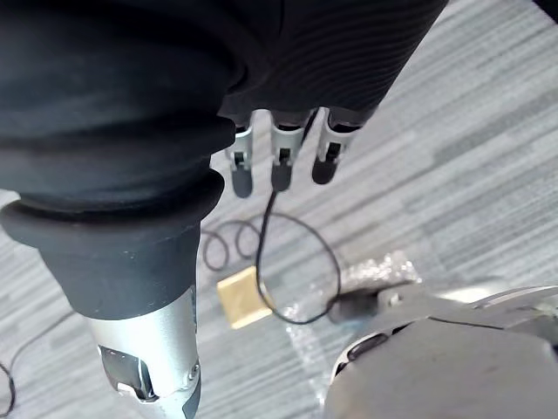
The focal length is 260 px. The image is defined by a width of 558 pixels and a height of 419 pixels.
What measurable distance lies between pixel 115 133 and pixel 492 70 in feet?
2.540

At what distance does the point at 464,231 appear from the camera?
0.539 m

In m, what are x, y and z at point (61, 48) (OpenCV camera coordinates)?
(-0.026, -0.021, 0.032)

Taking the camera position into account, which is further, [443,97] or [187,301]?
[443,97]

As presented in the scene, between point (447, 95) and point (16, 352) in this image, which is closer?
point (447, 95)

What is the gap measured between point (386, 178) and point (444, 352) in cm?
48.5

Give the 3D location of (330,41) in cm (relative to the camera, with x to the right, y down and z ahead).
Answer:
(1.6, -4.6, 6.9)

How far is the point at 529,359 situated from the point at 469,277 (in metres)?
0.495

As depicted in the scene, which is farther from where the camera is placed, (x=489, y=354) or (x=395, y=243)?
(x=395, y=243)

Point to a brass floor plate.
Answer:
(243, 297)

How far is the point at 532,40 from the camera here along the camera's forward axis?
1.770ft

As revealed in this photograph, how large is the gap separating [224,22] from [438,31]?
2.526 ft

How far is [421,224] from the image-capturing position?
1.827 feet

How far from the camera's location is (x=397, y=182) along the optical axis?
576 millimetres

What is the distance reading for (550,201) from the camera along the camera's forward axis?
20.06 inches

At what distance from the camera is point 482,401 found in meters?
0.110

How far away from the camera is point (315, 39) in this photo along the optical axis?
0.067m

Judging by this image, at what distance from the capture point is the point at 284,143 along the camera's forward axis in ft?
0.519
